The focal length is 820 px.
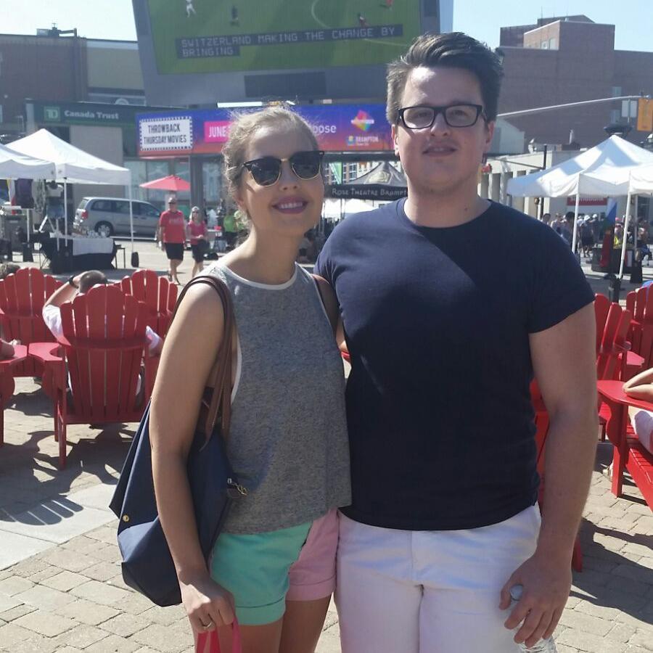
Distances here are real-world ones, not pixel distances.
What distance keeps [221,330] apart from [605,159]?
1476 centimetres

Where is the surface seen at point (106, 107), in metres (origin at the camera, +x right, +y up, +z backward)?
(-11.48, 11.40, -42.91)

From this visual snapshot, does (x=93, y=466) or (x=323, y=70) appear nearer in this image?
(x=93, y=466)

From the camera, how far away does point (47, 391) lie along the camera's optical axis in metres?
6.35

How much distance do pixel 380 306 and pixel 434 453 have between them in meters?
0.38

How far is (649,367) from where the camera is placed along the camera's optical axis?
7.36 meters

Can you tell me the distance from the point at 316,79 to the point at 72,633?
2893 centimetres

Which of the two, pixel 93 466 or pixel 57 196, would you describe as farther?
pixel 57 196

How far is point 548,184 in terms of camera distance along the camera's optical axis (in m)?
15.7

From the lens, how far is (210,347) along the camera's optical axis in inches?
72.8

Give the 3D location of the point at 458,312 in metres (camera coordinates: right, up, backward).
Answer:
(0.31, 0.03, -1.91)

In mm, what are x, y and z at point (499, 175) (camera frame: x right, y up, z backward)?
(10104, 8791, -48062)

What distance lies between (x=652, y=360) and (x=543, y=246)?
19.7ft

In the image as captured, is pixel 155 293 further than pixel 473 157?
Yes

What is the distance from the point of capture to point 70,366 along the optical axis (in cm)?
576

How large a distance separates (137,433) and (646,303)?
6.16m

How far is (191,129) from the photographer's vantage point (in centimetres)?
3005

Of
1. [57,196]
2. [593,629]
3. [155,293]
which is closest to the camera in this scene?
[593,629]

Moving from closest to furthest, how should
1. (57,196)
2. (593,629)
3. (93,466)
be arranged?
(593,629) → (93,466) → (57,196)

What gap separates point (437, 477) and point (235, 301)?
25.1 inches

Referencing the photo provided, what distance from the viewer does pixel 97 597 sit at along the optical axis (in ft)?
12.2

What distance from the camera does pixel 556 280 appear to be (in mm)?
1892

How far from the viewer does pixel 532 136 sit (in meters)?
68.3
